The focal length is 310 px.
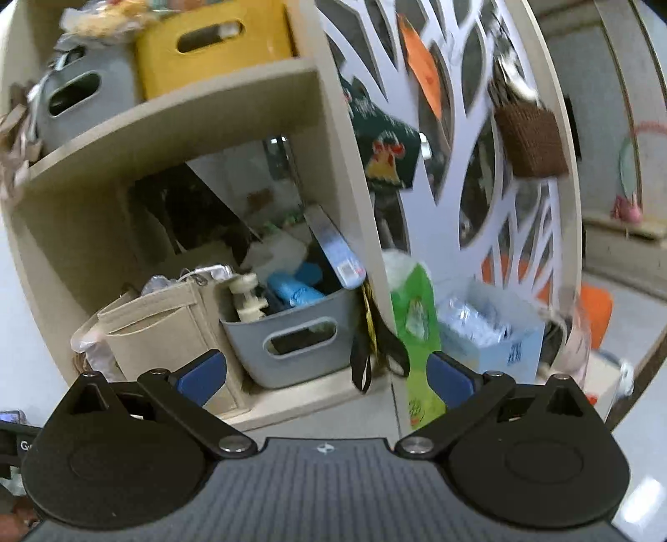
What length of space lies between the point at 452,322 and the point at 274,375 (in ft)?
1.43

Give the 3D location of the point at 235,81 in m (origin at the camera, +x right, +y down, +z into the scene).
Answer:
(-0.086, -0.190, 0.245)

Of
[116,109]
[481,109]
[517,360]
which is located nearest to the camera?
[116,109]

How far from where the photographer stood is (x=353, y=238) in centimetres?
34.9

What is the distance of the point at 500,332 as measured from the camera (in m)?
0.56

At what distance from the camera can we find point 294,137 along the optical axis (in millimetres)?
512

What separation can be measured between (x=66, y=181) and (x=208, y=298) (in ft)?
0.90

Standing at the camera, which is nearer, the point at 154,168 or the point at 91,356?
the point at 91,356

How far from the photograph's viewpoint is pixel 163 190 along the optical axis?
702 mm

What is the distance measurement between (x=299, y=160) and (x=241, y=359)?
371 millimetres

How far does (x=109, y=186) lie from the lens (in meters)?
0.47

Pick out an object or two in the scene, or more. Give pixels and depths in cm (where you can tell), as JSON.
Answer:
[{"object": "light-blue box", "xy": [492, 338]}, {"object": "green packet", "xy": [415, 325], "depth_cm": 44.8}, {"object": "white cut-out screen", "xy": [459, 146], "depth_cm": 63.7}]

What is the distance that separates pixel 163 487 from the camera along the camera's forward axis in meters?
0.04

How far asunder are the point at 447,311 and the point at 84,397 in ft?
2.29

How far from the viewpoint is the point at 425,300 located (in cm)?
45.0

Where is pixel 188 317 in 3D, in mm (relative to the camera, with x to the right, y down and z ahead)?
(-143, 39, 302)

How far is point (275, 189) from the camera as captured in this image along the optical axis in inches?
28.15

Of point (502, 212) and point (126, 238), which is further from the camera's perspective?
point (502, 212)
